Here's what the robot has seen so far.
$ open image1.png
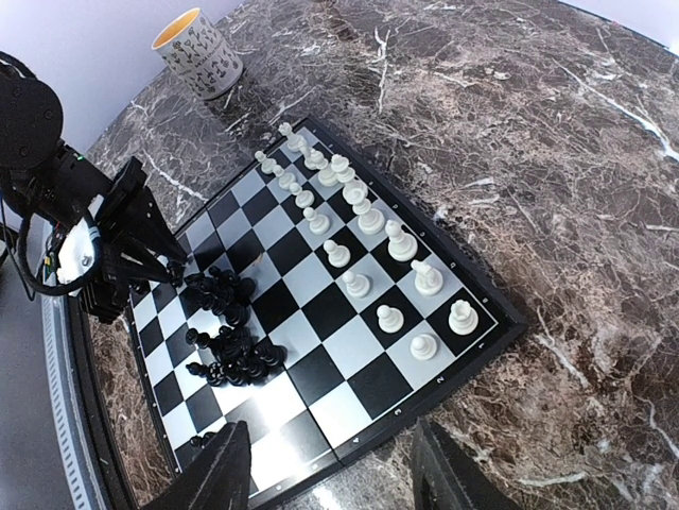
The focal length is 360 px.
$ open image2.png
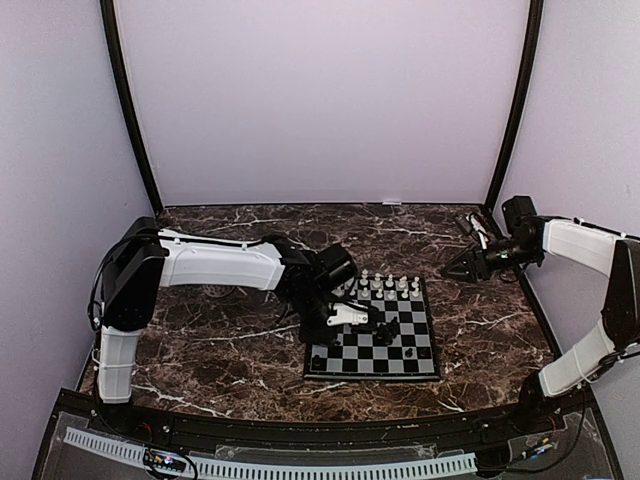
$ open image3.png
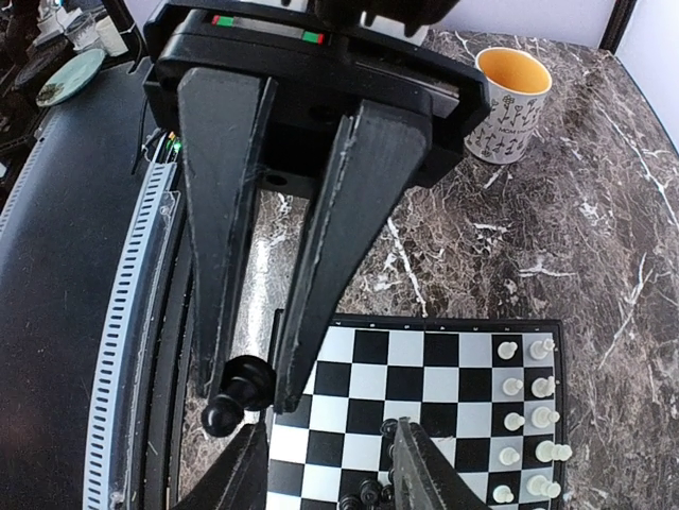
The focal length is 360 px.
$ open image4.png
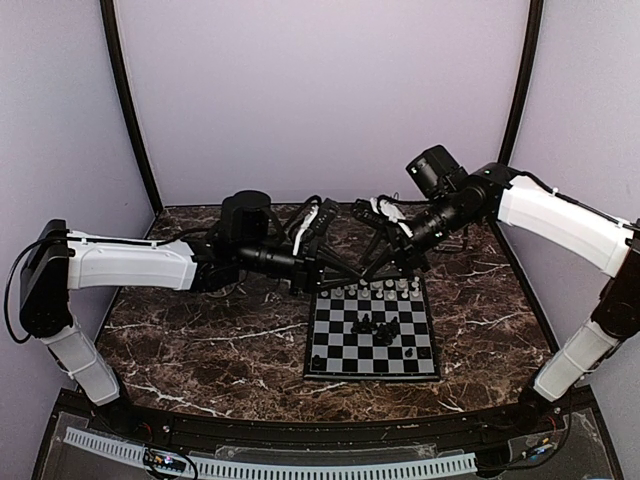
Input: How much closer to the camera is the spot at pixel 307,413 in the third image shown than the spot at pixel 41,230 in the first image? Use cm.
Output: 32.1 cm
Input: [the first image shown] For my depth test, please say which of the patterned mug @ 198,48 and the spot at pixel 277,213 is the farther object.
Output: the patterned mug @ 198,48
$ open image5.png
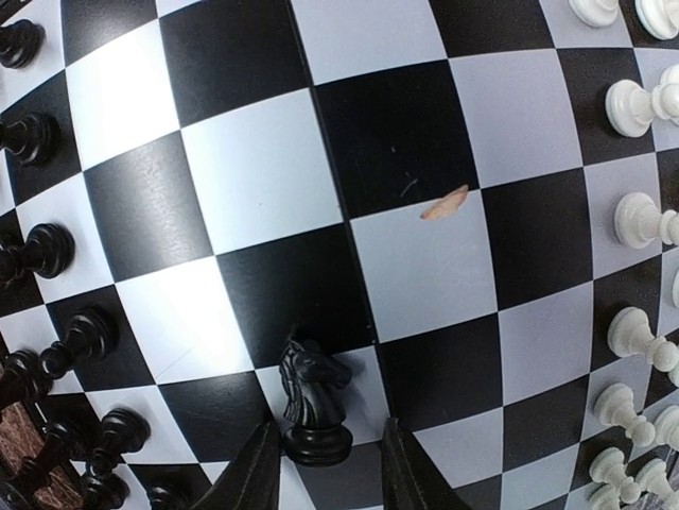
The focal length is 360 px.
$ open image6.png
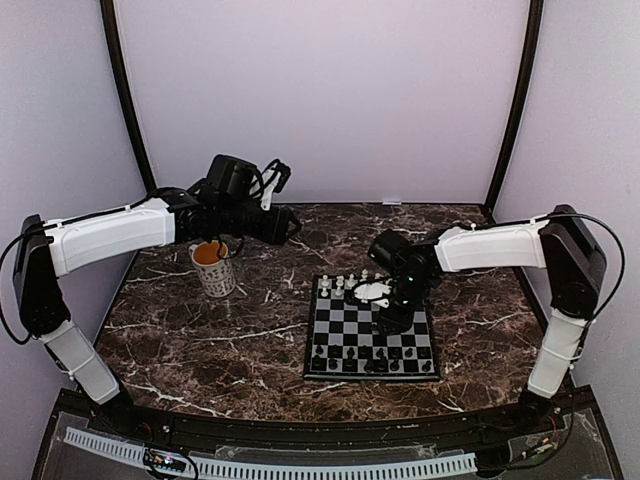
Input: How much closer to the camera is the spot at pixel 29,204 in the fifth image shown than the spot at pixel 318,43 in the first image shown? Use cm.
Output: 35.5 cm
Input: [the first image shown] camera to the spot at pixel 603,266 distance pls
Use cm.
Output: 19.4 cm
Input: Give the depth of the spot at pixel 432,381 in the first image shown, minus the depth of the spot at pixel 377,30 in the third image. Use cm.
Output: 11.0 cm
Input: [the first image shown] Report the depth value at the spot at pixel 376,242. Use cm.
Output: 25.4 cm
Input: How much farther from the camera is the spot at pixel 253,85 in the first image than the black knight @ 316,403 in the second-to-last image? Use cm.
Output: 37.2 cm
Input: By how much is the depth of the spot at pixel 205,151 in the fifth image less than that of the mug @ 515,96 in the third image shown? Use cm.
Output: 22.6 cm
